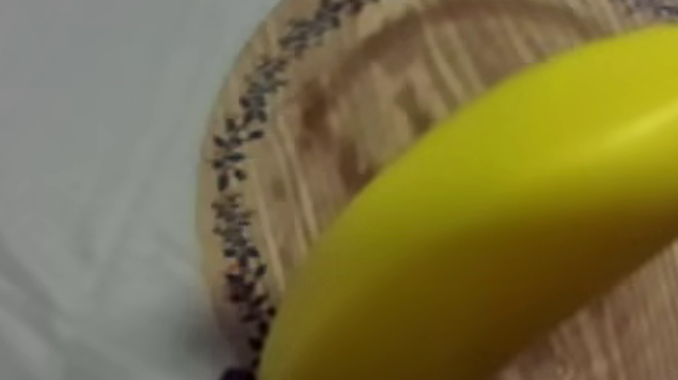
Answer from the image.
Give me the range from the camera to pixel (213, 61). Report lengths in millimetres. Roughly 337 mm.
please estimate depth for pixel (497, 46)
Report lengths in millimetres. Roughly 299 mm.
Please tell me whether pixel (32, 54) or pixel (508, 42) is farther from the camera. Pixel (32, 54).
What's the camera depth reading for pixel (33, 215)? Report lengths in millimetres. Roughly 357 mm.
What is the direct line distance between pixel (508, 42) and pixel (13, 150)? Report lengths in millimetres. Roughly 277 mm.
